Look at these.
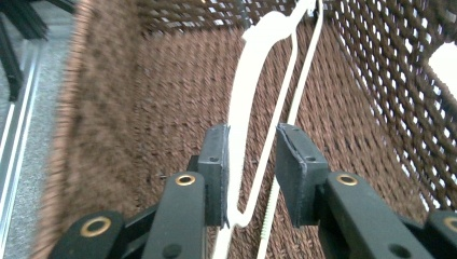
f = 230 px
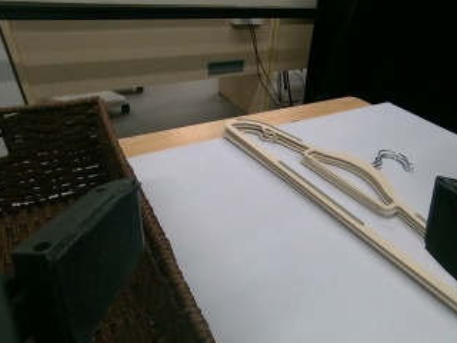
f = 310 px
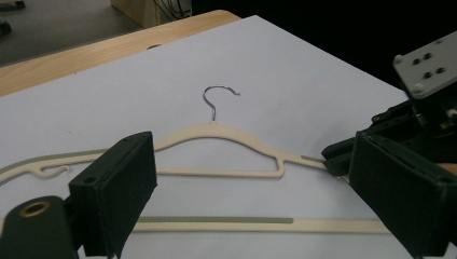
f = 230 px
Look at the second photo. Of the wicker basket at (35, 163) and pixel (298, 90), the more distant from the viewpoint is pixel (298, 90).
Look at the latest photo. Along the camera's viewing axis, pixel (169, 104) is 30.2 cm out.
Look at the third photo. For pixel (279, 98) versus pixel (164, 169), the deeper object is pixel (279, 98).
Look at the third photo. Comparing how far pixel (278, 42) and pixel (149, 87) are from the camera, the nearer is pixel (149, 87).
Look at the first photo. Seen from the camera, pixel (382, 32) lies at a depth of 24.3 cm.
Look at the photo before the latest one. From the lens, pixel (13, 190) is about 34.6 cm away.
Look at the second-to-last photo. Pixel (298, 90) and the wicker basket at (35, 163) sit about 200.2 cm from each other.
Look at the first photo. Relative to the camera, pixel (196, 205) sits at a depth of 6.1 cm.
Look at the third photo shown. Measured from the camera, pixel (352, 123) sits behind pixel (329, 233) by 11.0 cm.
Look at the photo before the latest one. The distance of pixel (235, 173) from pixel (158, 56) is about 118.9 cm.
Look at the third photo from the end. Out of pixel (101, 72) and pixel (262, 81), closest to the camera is pixel (101, 72).
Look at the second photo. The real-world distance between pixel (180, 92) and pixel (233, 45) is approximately 78.8 cm.
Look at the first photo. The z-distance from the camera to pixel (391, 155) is 23.4 cm.
